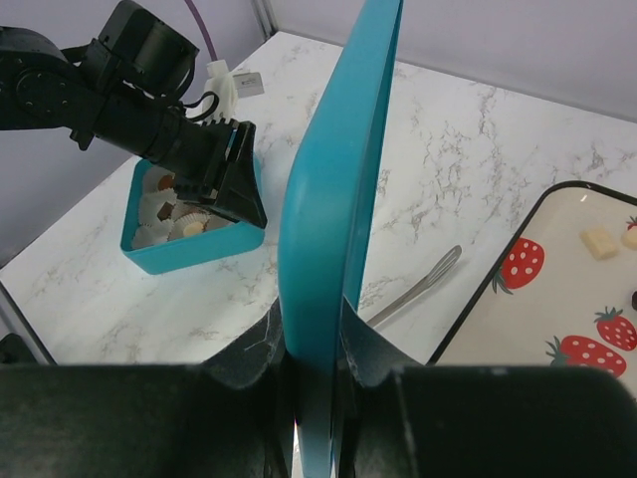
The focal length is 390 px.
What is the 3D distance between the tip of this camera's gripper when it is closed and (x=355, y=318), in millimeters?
45

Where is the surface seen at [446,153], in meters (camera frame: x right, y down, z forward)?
(0.182, -0.121, 0.545)

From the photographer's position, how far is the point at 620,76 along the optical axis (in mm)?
494

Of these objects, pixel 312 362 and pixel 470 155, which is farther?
pixel 470 155

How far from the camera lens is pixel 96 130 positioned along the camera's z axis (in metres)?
0.33

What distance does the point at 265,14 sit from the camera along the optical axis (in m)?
0.84

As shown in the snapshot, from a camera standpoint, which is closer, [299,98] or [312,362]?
[312,362]

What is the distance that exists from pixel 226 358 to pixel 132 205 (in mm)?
560

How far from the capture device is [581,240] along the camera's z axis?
1.408 feet

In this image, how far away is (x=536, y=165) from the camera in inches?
19.71

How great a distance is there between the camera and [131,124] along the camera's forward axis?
1.117ft

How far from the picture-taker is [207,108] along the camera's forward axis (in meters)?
0.39

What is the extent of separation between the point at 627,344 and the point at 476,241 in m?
0.17

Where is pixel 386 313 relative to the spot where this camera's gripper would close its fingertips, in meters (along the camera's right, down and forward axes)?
(0.081, 0.062, 0.289)

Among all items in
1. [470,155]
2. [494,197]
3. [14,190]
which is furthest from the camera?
[14,190]

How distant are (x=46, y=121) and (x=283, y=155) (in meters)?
0.36

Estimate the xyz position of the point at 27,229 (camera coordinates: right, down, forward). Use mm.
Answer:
(-524, -18, 697)

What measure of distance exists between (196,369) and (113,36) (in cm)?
36.2

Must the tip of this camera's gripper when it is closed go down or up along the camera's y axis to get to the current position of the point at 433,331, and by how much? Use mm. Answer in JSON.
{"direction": "down", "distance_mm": 77}

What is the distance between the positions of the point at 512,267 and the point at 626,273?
0.359ft

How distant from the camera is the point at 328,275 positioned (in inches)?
2.74

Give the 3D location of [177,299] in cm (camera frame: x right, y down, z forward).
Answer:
(-18.5, 7.9, 51.7)

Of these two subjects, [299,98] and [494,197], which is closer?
[494,197]

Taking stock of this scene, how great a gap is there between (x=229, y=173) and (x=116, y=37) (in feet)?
0.49

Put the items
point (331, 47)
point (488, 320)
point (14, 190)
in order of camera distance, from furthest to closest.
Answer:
1. point (331, 47)
2. point (14, 190)
3. point (488, 320)

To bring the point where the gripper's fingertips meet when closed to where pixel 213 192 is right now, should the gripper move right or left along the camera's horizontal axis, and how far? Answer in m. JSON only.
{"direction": "left", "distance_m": 0.102}

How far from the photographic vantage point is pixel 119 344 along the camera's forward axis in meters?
0.50
